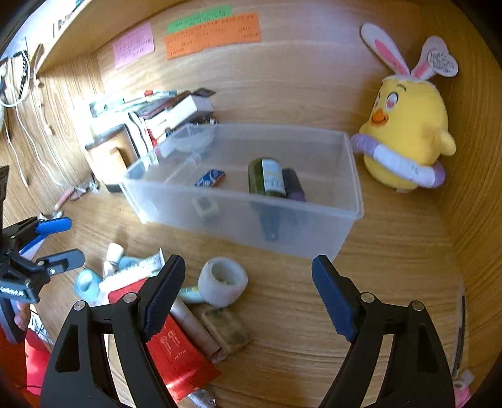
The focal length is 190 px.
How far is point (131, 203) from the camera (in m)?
0.221
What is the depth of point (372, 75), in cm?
22.9
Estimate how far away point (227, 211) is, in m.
0.169
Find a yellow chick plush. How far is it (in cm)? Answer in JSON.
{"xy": [405, 135], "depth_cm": 16.5}
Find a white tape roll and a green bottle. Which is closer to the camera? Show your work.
White tape roll: pixel (218, 293), depth ~ 13.9 cm
Green bottle: pixel (265, 179), depth ~ 20.5 cm
Comparison: 13.9 < 20.5
Answer: white tape roll
